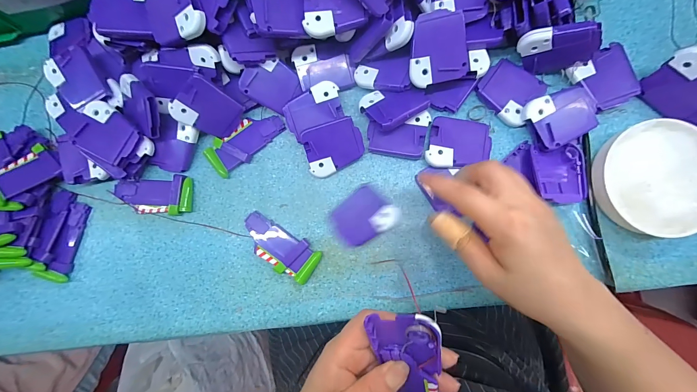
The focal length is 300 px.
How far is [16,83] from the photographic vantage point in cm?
35.4

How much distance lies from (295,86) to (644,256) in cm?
39.3

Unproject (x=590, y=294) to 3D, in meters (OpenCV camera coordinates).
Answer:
(0.166, 0.068, 0.204)

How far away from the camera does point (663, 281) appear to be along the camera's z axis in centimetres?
29.2

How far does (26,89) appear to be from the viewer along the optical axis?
347 mm

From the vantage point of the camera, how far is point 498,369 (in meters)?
0.364

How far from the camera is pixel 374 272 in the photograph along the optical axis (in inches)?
12.43

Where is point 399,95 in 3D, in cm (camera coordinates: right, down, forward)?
(5.2, -10.4, 30.7)

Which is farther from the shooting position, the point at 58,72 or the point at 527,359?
the point at 527,359

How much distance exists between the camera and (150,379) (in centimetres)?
74.2

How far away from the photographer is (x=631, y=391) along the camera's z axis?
8.73 inches

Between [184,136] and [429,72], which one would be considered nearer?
[429,72]

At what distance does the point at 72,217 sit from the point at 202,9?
0.273 metres

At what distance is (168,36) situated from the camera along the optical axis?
0.933ft

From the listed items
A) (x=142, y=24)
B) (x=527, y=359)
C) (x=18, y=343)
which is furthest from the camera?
(x=527, y=359)

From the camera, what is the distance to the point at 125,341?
1.074ft

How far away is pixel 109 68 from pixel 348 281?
346 millimetres

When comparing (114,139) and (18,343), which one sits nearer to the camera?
(114,139)

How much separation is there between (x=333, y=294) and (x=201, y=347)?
0.558m

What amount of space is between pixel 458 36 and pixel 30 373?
839 mm

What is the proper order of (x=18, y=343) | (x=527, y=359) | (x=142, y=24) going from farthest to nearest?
(x=527, y=359)
(x=18, y=343)
(x=142, y=24)

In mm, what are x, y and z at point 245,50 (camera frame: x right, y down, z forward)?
(-100, -142, 290)

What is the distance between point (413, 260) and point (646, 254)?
0.226 meters
